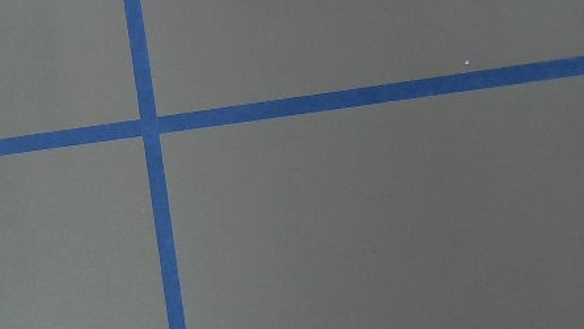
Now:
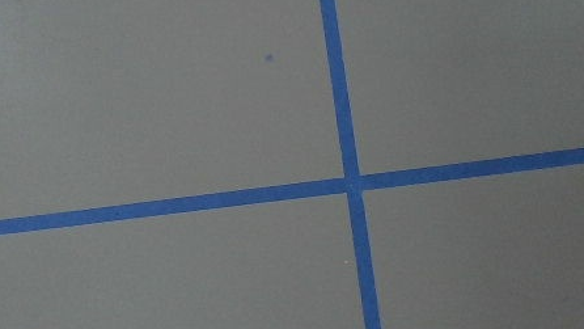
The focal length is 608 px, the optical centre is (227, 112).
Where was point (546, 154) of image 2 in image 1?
[360, 89]
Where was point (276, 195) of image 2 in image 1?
[68, 140]
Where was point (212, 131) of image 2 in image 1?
out of view
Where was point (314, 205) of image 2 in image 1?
[108, 149]
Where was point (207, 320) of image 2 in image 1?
out of view
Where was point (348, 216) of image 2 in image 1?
[145, 162]
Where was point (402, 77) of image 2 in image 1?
[203, 5]
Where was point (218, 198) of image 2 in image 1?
[5, 144]
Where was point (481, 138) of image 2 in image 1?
[288, 73]
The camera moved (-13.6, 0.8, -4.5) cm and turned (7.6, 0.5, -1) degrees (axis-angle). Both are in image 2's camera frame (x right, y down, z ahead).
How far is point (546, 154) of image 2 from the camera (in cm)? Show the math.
Match in image 1: (360, 89)
Lens distortion: small
Without the rotation = (360, 89) rotated by (-7.6, -0.5, 1) degrees = (355, 172)
Shift in x = 355 - 546 = -191 px
Pixels from centre = 355 - 227 = 128 px
Depth = (focal length · move right - pixels from centre · move ahead) / shift = (608 · (-13.6) - 128 · (-4.5)) / (-191) = (-8268.8 - (-576)) / (-191) = -7692.8 / (-191) = 40.3 cm
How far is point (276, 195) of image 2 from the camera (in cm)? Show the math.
Match in image 1: (68, 140)
Lens distortion: small
Without the rotation = (68, 140) rotated by (-7.6, -0.5, 1) degrees = (59, 219)
Shift in x = 59 - 276 = -217 px
Pixels from centre = 59 - 227 = -168 px
Depth = (focal length · move right - pixels from centre · move ahead) / shift = (608 · (-13.6) - (-168) · (-4.5)) / (-217) = (-8268.8 - 756) / (-217) = -9024.8 / (-217) = 41.6 cm
